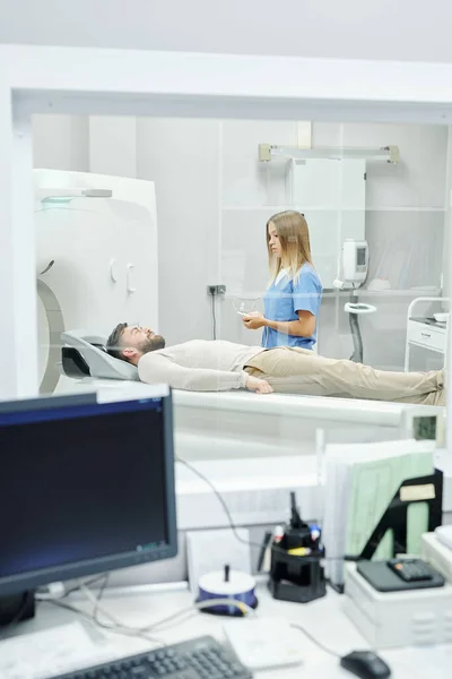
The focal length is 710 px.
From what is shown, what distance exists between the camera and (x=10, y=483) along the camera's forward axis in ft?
3.66

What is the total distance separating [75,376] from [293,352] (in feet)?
3.16

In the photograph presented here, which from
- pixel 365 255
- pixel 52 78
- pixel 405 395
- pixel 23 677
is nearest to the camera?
pixel 23 677

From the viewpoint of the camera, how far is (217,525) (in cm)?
145

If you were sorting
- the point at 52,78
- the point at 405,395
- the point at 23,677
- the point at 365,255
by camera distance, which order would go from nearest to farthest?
1. the point at 23,677
2. the point at 52,78
3. the point at 405,395
4. the point at 365,255

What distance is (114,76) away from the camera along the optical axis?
144 centimetres

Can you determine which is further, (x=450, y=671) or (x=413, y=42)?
(x=413, y=42)

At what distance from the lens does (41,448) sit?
3.72ft

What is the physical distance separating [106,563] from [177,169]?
371cm

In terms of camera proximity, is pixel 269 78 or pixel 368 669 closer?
pixel 368 669

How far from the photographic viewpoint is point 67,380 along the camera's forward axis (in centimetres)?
291

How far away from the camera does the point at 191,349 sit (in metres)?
3.21

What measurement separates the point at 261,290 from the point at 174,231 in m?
1.26

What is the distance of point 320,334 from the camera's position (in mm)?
3869

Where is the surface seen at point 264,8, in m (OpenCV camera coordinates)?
(0.08, -0.68, 1.45)

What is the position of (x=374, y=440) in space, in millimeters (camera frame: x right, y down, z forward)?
(329, 224, 1562)

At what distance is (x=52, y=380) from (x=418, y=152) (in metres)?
3.25

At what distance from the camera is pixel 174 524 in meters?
1.25

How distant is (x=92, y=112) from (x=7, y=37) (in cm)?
23

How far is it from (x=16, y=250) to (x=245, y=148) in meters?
3.04

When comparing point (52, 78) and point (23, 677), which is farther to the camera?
point (52, 78)

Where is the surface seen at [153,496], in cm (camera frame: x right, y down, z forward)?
(-13, 27, 124)

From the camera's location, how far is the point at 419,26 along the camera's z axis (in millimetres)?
1509
